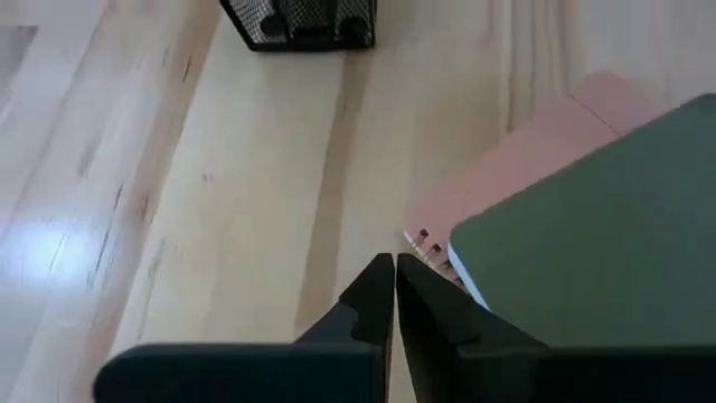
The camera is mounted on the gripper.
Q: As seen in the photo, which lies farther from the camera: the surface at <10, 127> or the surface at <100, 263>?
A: surface at <10, 127>
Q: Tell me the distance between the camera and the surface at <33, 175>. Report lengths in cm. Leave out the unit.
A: 22.4
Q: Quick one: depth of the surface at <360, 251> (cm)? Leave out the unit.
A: 18.3
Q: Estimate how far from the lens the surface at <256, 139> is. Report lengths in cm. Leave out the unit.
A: 21.2
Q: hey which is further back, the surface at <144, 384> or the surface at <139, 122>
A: surface at <139, 122>
